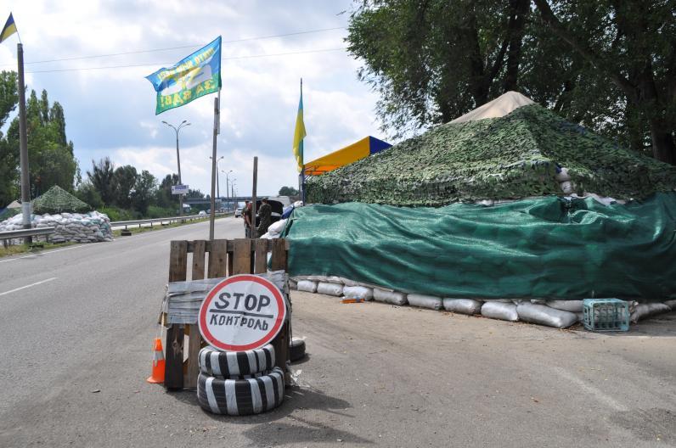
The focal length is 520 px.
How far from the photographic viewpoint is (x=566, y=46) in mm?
17422

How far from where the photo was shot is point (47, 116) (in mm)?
65938

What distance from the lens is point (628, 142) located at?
716 inches

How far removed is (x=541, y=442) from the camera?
352 cm

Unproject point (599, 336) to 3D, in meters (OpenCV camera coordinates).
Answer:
(3.28, 1.41, 6.52)

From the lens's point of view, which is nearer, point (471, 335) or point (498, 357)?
point (498, 357)

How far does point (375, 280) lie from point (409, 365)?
3645 mm

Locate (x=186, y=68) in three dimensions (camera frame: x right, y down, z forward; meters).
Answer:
(-2.56, -2.63, 8.77)

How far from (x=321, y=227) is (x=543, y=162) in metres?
4.34

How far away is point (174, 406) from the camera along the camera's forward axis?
13.7 ft

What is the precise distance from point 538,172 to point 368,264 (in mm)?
3315

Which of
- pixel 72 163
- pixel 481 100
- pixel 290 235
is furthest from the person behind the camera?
pixel 72 163

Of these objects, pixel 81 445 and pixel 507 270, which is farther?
pixel 507 270

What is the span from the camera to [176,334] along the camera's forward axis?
14.9ft

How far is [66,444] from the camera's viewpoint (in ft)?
11.4

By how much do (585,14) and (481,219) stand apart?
9.34 metres

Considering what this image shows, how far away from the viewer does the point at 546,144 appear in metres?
10.2

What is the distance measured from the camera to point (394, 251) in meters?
8.75

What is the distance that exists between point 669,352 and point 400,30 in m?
14.2

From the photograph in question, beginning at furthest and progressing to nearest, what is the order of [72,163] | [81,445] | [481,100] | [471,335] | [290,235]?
[72,163] → [481,100] → [290,235] → [471,335] → [81,445]

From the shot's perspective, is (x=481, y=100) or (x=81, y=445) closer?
(x=81, y=445)

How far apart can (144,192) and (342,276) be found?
68.5 metres

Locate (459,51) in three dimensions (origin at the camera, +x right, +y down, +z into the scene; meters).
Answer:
(4.40, -6.29, 18.88)
